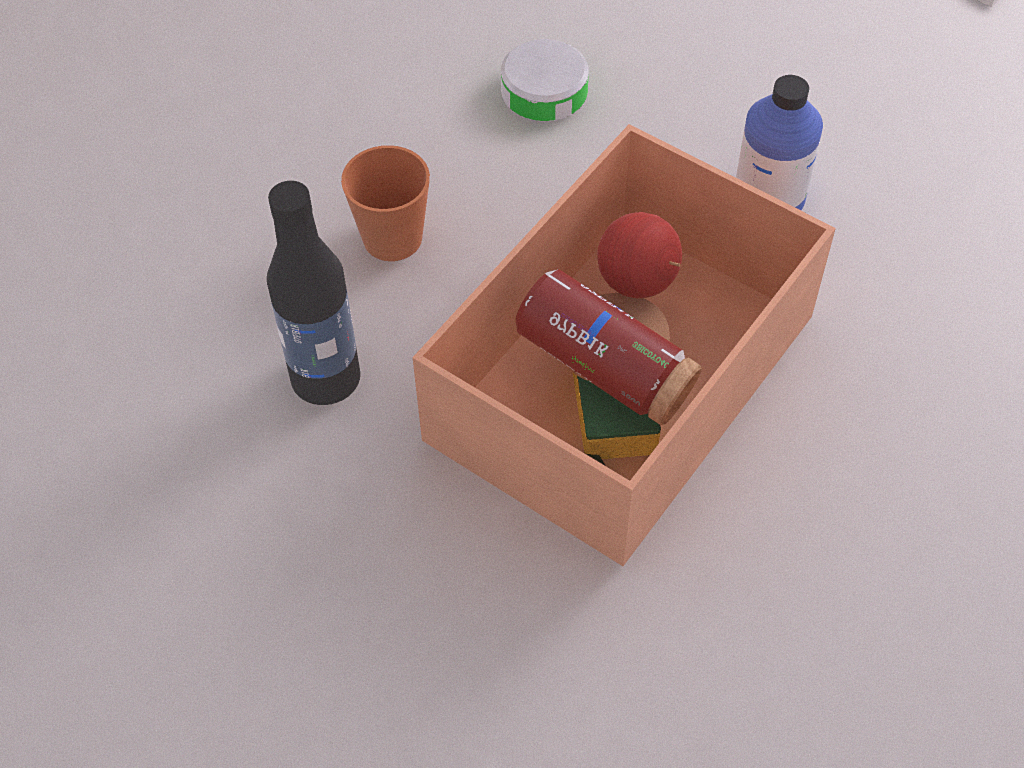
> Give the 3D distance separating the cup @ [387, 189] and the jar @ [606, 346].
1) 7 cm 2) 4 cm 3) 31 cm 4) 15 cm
3
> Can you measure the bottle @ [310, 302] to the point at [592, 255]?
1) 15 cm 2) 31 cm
2
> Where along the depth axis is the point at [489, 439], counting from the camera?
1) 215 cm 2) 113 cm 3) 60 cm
2
